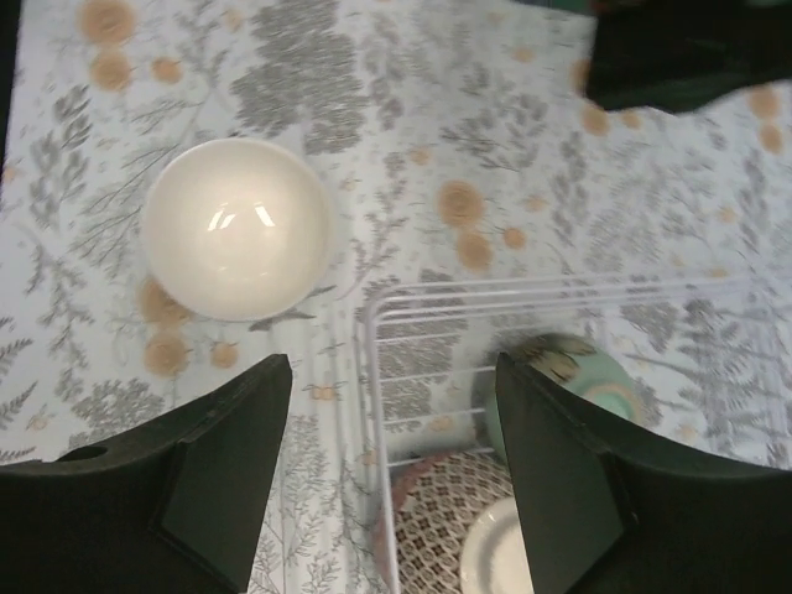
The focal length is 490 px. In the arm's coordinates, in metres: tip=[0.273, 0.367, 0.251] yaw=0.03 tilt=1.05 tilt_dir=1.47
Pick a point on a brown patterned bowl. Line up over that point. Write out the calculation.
Brown patterned bowl: pixel (441, 494)
Where the gripper would land: (329, 375)
Error right in the picture ≈ 0.067 m
Error up in the picture ≈ -0.076 m
Picture right, in the arm's axes = (cos(yaw), sin(yaw)) = (cos(0.03), sin(0.03)) = (1.000, 0.030)
Picture up, in the arm's axes = (-sin(yaw), cos(yaw)) = (-0.030, 1.000)
Move = error right × picture right + error up × picture up = 0.067 × (1.000, 0.030) + (-0.076) × (-0.030, 1.000) = (0.069, -0.074) m
Target = tip + move = (0.273, 0.367) + (0.069, -0.074) = (0.342, 0.293) m
Distance to move = √(0.069² + (-0.074)²) = 0.101 m
Lined up already (within 0.02 m)? 0.101 ≥ 0.02, so no
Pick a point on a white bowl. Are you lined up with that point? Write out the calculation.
White bowl: pixel (238, 225)
Where the gripper would land: (329, 375)
Error right in the picture ≈ -0.070 m
Error up in the picture ≈ 0.104 m
Picture right, in the arm's axes = (cos(yaw), sin(yaw)) = (cos(0.03), sin(0.03)) = (1.000, 0.030)
Picture up, in the arm's axes = (-sin(yaw), cos(yaw)) = (-0.030, 1.000)
Move = error right × picture right + error up × picture up = -0.070 × (1.000, 0.030) + 0.104 × (-0.030, 1.000) = (-0.073, 0.102) m
Target = tip + move = (0.273, 0.367) + (-0.073, 0.102) = (0.200, 0.469) m
Distance to move = √((-0.073)² + 0.102²) = 0.125 m
Lined up (within 0.02 m)? 0.125 ≥ 0.02, so no
